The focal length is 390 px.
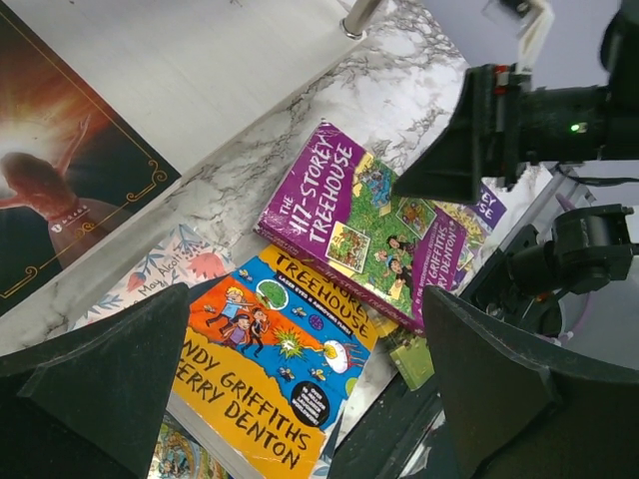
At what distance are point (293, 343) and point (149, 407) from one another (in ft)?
0.601

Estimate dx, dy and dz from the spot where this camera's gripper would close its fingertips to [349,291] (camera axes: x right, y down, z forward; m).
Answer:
(0.031, 0.024, 0.207)

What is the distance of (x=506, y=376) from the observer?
0.082 meters

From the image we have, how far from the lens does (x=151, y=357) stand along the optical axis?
115 millimetres

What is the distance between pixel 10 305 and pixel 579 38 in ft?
2.549

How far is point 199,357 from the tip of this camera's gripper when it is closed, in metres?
0.132

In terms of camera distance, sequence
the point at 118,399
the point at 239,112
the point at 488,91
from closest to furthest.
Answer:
the point at 118,399
the point at 488,91
the point at 239,112

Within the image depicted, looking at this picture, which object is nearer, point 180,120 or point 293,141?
point 180,120

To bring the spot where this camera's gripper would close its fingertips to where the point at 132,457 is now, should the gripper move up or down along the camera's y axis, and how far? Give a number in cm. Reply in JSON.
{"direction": "down", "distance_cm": 3.9}

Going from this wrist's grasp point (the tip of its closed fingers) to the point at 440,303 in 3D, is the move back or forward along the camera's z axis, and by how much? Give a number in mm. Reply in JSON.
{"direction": "back", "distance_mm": 23}

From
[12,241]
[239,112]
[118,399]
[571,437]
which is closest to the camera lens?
[571,437]

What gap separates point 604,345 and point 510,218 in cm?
23.8

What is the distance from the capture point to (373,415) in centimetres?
37.6

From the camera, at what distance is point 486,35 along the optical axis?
0.674 metres

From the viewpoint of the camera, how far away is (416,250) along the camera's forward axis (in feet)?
1.280

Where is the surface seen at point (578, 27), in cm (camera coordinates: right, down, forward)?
(39.3, -33.4, 59.5)

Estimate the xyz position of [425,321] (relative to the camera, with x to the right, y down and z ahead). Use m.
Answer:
(0.038, 0.029, 0.144)

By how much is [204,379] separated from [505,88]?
0.950 ft

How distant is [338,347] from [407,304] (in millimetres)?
85

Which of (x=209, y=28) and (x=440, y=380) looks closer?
(x=440, y=380)

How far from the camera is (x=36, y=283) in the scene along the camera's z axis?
224 mm

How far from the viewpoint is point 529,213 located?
61.5cm

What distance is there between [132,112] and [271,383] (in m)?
0.226

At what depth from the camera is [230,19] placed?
37.4 cm

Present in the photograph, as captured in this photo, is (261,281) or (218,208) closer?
(261,281)

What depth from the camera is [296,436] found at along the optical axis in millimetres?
248

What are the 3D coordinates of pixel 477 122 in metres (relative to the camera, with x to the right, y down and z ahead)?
(0.112, -0.089, 0.282)
